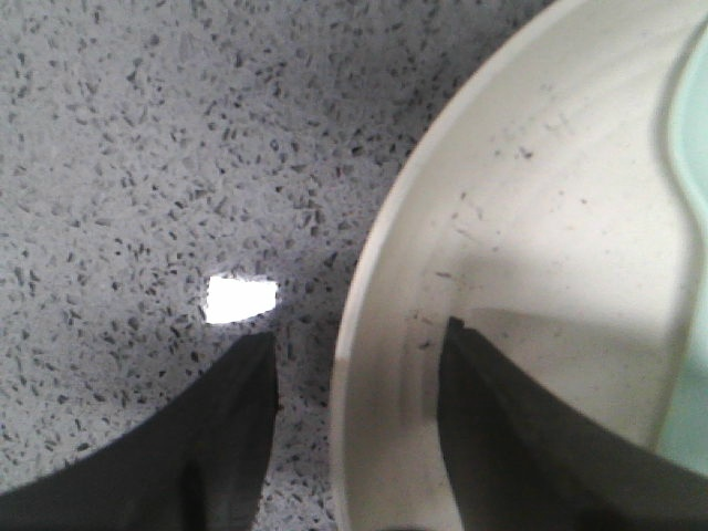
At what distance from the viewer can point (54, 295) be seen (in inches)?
5.45

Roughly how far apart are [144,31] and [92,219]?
48 mm

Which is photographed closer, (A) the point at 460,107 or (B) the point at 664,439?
(A) the point at 460,107

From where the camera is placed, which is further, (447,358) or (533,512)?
(447,358)

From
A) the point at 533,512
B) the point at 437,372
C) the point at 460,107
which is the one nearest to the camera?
the point at 533,512

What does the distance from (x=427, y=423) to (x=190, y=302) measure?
0.064 metres

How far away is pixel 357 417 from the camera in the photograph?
0.112 m

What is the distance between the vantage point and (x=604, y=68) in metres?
0.116

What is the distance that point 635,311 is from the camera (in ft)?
0.414

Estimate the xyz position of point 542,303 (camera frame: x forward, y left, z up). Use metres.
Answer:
(0.127, -0.044, -0.015)

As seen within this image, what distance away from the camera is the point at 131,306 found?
0.137 metres

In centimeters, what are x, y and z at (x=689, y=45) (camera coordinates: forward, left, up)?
(11.4, -7.0, 4.1)

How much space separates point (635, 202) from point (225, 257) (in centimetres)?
9.7

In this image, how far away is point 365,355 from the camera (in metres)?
0.111

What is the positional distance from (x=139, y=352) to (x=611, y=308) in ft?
0.376

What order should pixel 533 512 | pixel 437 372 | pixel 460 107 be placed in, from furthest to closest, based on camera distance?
pixel 437 372 → pixel 460 107 → pixel 533 512

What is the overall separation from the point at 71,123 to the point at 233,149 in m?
0.041

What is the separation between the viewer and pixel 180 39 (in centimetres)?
13.2

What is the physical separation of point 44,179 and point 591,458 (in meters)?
0.134

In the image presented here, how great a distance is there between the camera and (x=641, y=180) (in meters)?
0.124

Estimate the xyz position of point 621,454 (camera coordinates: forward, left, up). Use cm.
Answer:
(7.2, -3.5, -2.8)

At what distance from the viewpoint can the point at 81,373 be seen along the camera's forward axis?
139 mm
